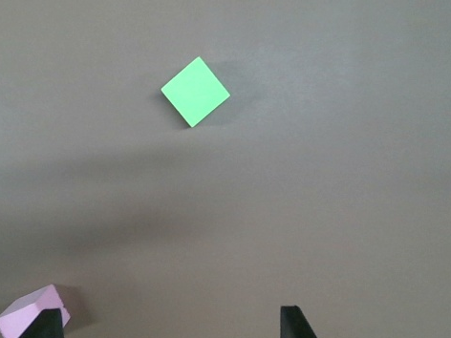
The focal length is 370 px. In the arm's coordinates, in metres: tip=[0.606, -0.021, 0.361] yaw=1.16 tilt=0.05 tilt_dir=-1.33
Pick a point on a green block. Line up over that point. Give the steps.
Green block: pixel (196, 92)
Where the gripper would land: (196, 182)
Offset right in the picture: about 0.004 m
Offset up in the picture: about 0.119 m
Picture right, in the arm's axes = (cos(yaw), sin(yaw)) = (cos(1.16), sin(1.16)) = (0.399, 0.917)
Picture up, in the arm's axes = (-sin(yaw), cos(yaw)) = (-0.917, 0.399)
Move = offset right * picture right + offset up * picture up = 0.004 * (0.399, 0.917) + 0.119 * (-0.917, 0.399) = (-0.108, 0.051) m
Target = tip + move = (0.606, -0.021) + (-0.108, 0.051) = (0.498, 0.030) m
Length of the move = sqrt((-0.108)^2 + 0.051^2) = 0.119 m
Lined up to begin with (within 0.02 m)? 0.119 >= 0.02, so no
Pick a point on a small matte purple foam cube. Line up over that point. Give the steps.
Small matte purple foam cube: pixel (21, 313)
Where the gripper would land: (196, 182)
Offset right in the picture: about -0.231 m
Offset up in the picture: about -0.162 m
Picture right, in the arm's axes = (cos(yaw), sin(yaw)) = (cos(1.16), sin(1.16)) = (0.399, 0.917)
Picture up, in the arm's axes = (-sin(yaw), cos(yaw)) = (-0.917, 0.399)
Move = offset right * picture right + offset up * picture up = -0.231 * (0.399, 0.917) + (-0.162) * (-0.917, 0.399) = (0.056, -0.276) m
Target = tip + move = (0.606, -0.021) + (0.056, -0.276) = (0.662, -0.297) m
Length of the move = sqrt(0.056^2 + (-0.276)^2) = 0.282 m
Lined up to begin with (within 0.02 m)? 0.282 >= 0.02, so no
